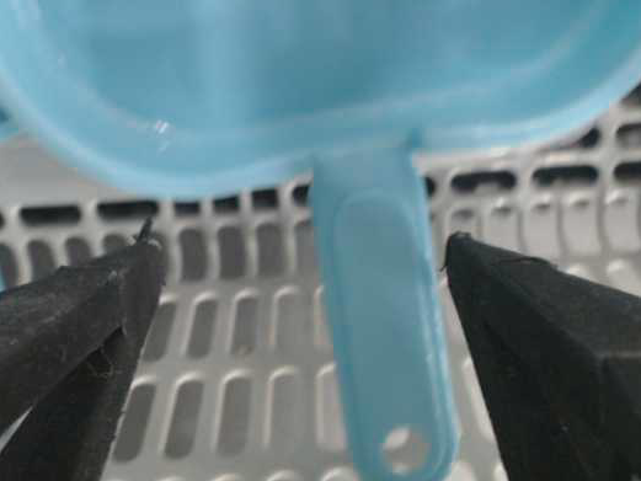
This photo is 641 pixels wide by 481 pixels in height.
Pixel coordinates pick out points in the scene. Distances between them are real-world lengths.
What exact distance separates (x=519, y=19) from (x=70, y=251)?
0.162 m

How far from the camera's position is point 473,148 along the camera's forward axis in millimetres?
153

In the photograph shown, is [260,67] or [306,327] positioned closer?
[260,67]

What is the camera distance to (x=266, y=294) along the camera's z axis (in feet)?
0.857

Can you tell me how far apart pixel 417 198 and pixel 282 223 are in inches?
4.03

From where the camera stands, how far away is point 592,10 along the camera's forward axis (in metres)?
0.161

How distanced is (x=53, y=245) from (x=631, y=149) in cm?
19.3

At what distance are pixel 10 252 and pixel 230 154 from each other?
0.121m

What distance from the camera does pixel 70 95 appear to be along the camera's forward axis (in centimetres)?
16.7

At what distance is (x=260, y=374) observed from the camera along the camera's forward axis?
24.1 cm

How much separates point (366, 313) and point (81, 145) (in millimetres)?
67

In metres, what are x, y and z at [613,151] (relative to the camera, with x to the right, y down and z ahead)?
(0.097, -0.029, 0.258)

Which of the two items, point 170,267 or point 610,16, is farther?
point 170,267

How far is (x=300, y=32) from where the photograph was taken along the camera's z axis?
176 millimetres

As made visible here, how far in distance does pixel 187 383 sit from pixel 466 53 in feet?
0.434

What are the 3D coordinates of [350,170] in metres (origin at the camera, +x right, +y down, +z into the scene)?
(0.006, -0.015, 0.164)

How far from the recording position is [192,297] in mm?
261

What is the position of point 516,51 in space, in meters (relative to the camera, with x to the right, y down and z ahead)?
(0.042, -0.041, 0.169)

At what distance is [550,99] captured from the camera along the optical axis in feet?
0.503

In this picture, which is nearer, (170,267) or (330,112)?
(330,112)

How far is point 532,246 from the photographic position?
0.265m
